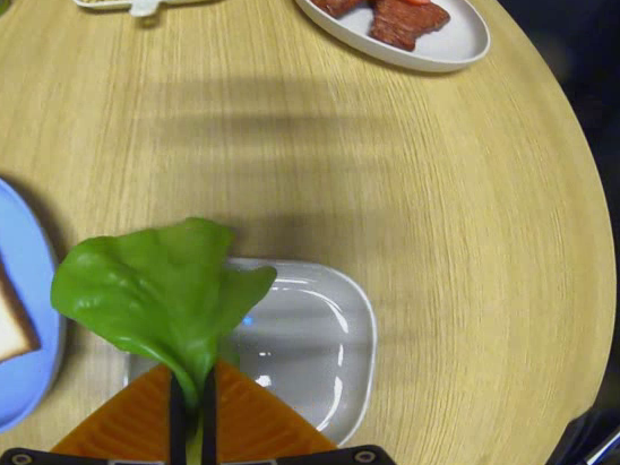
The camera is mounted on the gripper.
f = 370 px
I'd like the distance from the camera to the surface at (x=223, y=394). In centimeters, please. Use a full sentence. The camera sees the surface at (x=223, y=394) at a depth of 11.4 cm.
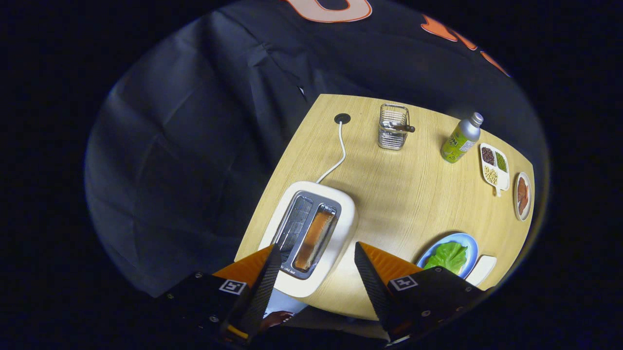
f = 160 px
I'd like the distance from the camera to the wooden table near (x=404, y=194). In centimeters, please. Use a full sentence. The camera sees the wooden table near (x=404, y=194) at a depth of 36.3 cm.
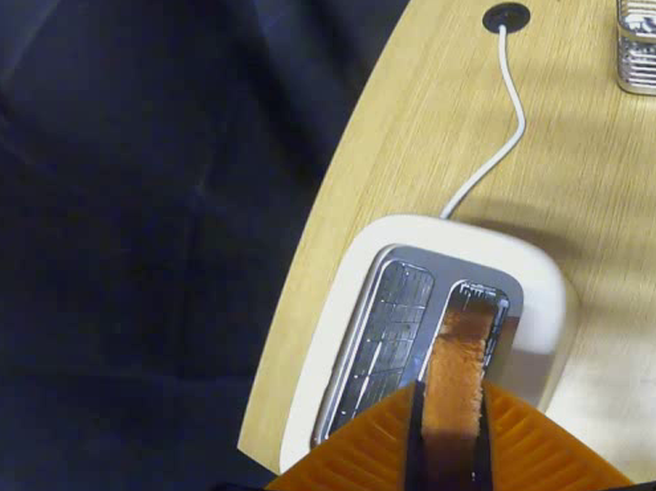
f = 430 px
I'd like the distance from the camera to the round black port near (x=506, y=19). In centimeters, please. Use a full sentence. The camera sees the round black port near (x=506, y=19) at a depth of 40.7 cm.
